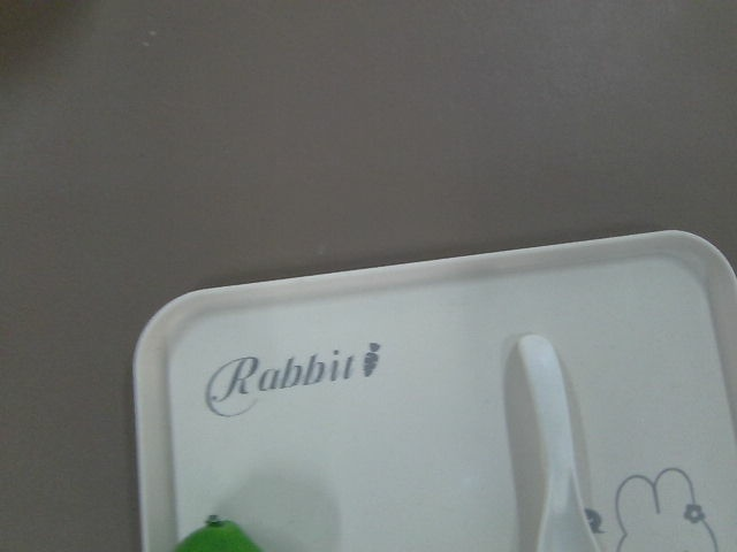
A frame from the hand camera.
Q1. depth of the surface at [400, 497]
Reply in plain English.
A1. About 8.5 inches from the camera.

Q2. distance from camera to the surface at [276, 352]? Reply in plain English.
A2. Around 8.6 inches.

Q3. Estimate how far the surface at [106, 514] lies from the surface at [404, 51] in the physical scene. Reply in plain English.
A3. It comes to 8.9 inches.

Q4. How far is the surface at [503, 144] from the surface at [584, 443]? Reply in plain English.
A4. 5.1 inches or so.

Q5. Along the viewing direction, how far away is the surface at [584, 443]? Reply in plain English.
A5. It's 8.7 inches away.

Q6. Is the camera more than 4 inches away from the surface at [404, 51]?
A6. yep

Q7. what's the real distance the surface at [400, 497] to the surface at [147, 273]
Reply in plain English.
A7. It's about 5.4 inches.

